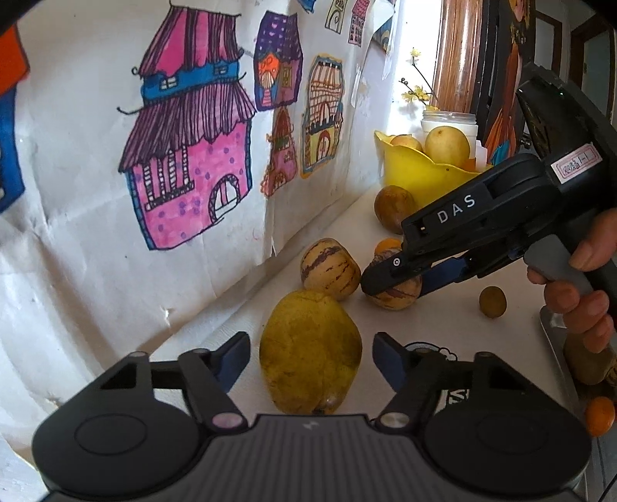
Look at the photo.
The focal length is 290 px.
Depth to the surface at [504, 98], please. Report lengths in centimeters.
65.9 cm
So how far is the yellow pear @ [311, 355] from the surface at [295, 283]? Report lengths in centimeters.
11.5 cm
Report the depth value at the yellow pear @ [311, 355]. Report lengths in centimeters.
11.7 cm
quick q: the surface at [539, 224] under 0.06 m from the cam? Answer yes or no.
No
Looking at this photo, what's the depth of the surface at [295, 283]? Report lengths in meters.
0.228 m
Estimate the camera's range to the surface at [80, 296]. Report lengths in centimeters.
7.9 cm
